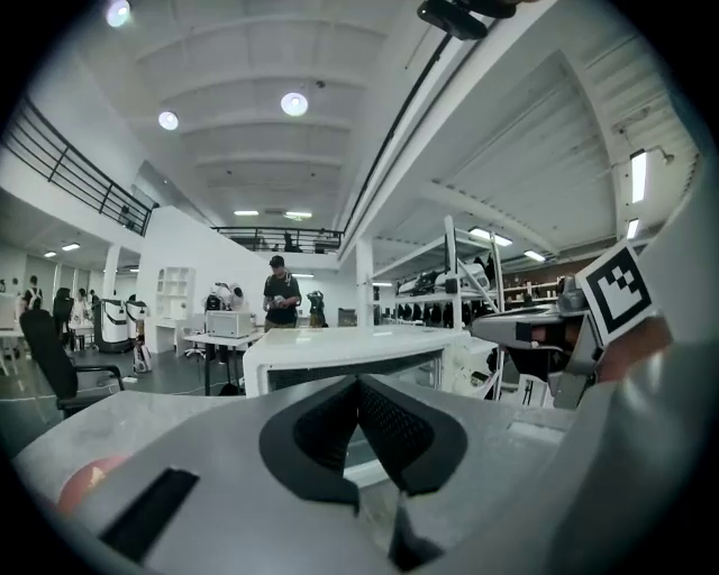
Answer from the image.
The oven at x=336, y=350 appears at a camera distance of 23 centimeters.
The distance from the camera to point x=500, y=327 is 14 centimeters.
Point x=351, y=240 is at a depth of 370 centimeters.
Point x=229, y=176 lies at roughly 446 centimeters from the camera.
